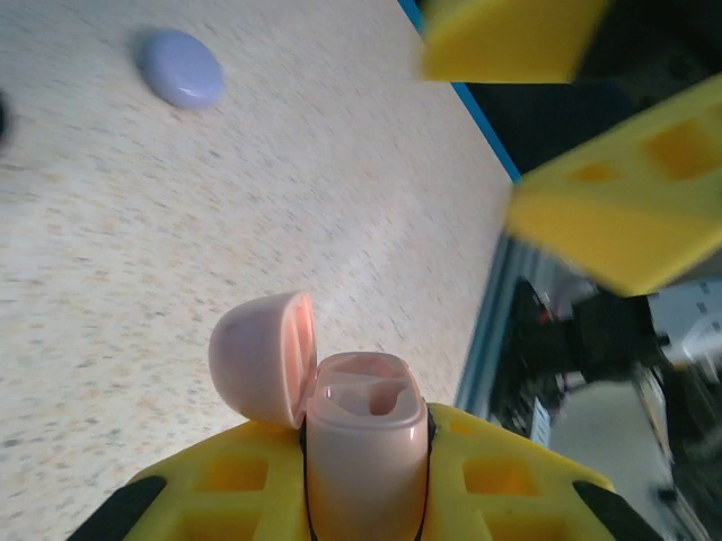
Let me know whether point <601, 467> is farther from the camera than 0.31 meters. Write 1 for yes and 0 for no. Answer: 1
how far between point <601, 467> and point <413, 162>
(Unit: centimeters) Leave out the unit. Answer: 49
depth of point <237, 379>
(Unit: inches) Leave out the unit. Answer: 3
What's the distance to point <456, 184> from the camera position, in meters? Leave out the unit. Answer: 0.52
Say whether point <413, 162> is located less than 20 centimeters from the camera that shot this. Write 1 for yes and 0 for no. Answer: 0
